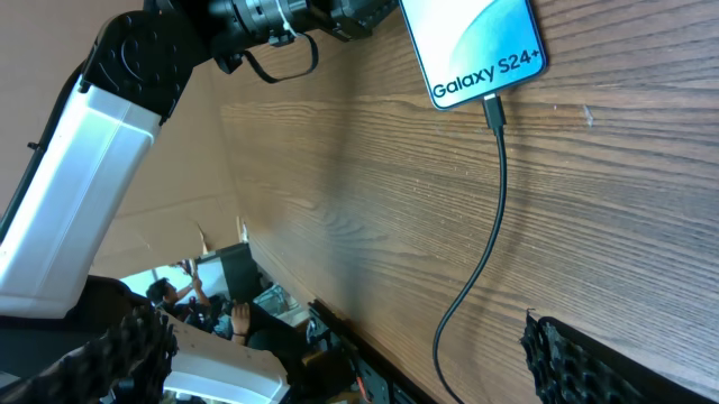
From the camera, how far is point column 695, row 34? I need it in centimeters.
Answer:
Roughly 17 cm from the viewpoint.
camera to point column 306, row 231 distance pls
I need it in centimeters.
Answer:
About 65 cm from the camera.
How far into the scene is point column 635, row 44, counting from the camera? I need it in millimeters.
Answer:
The depth is 195 mm.
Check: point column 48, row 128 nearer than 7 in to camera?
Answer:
no
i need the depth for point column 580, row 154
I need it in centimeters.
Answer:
Depth: 23 cm.
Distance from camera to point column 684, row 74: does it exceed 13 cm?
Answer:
yes
